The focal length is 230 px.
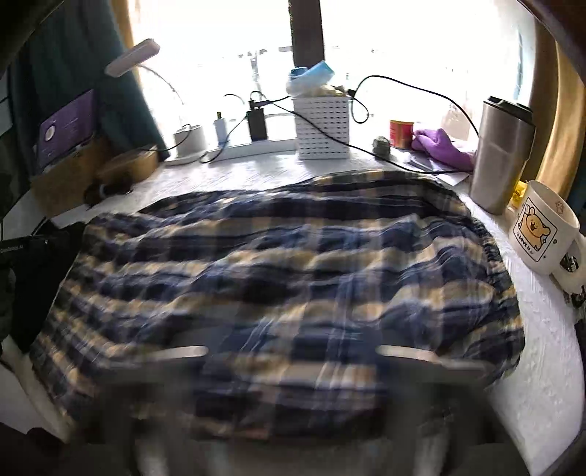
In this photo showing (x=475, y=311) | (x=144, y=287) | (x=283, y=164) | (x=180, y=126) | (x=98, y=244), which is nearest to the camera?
(x=475, y=311)

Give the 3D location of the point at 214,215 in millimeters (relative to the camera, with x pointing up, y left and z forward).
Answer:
(33, 70, 200)

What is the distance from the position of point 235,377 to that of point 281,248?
0.328 ft

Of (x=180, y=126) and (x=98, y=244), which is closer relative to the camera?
(x=98, y=244)

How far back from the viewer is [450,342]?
9.7 centimetres

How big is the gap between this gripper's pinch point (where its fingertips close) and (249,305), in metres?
0.033

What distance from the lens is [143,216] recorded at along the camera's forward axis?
238 mm

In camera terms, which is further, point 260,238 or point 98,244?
point 98,244

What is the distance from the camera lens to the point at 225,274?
0.517ft

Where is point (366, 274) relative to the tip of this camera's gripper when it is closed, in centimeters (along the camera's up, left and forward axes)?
(2.1, -5.2, 2.0)

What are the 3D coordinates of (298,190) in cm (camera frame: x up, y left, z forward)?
(5.7, -0.8, 20.7)

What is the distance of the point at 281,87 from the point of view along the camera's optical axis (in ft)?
1.402

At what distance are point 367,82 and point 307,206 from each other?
0.399 m

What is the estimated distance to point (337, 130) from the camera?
0.330 m

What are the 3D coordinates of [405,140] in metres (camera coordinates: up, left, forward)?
(0.225, -0.234, 0.375)

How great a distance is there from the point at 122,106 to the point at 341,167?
53.0 cm

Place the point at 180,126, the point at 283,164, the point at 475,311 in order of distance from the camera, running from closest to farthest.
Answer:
the point at 475,311, the point at 283,164, the point at 180,126

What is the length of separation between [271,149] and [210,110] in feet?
0.764

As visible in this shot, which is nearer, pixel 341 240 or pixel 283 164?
pixel 341 240

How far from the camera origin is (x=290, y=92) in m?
0.312

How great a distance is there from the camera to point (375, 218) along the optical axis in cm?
18.5

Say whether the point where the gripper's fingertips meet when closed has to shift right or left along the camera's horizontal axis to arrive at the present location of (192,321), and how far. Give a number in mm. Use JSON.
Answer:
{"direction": "left", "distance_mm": 67}

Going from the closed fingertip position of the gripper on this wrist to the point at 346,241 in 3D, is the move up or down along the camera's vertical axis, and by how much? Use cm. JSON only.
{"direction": "up", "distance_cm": 4.4}

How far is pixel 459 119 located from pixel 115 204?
2.665 feet

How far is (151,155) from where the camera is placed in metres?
0.412

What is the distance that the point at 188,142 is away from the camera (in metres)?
0.442

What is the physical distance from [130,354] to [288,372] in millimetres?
111
